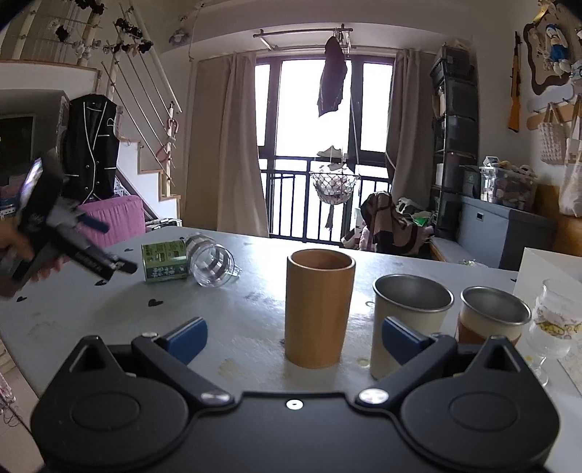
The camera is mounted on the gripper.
Query: Is the left half of the image free of the green cup near column 166, row 260?
Result: No.
Query: A robot ignoring depth compares the image sizes of the green cup near column 166, row 260 and the upright bamboo cup near column 318, row 309. Would it overestimate or underestimate the true size of the green cup near column 166, row 260 relative to the upright bamboo cup near column 318, row 309?
Result: Underestimate.
Query: If you're looking at the green cup near column 166, row 260 in the image and want to look at the upright bamboo cup near column 318, row 309 next, which way do you shift your gaze, left or right?
Result: Right.
